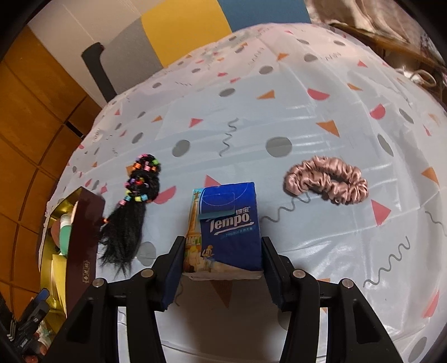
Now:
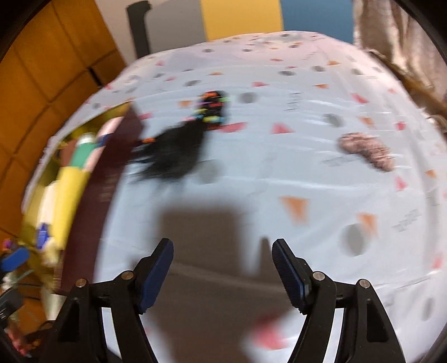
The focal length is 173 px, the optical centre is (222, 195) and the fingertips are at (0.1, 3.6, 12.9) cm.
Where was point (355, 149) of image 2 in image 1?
[303, 190]
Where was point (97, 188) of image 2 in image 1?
[80, 271]
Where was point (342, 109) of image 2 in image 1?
[293, 122]
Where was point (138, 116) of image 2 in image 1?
[96, 192]
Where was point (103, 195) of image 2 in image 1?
[85, 277]
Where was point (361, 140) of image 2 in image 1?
[310, 175]
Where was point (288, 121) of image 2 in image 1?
[220, 171]
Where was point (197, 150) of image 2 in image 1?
[139, 230]
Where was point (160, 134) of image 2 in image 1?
[110, 215]
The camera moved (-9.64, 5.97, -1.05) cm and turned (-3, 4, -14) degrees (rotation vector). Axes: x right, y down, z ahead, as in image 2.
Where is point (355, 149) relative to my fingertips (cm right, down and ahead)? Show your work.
Match in image 1: (303, 190)
Lens distortion: too large to triangulate
Depth by eye ~ 15.4 cm
Right of the camera ~ 15.8 cm
Down from the camera ~ -5.4 cm
Offset = (right, down, depth) - fingertips = (15.8, -5.4, 15.4) - (0.1, 3.6, 12.9) = (15.7, -9.0, 2.5) cm
Would closing now pinch that exact spot? no
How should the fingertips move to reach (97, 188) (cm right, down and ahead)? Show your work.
Match in image 1: (80, 271)
Lens distortion: too large to triangulate
Depth by eye ~ 15.7 cm
Right of the camera ~ -14.0 cm
Down from the camera ~ -0.8 cm
Offset = (right, down, depth) - fingertips = (-14.0, -0.8, 15.7) - (0.1, 3.6, 12.9) = (-14.1, -4.4, 2.8) cm
Would closing now pinch that exact spot? no
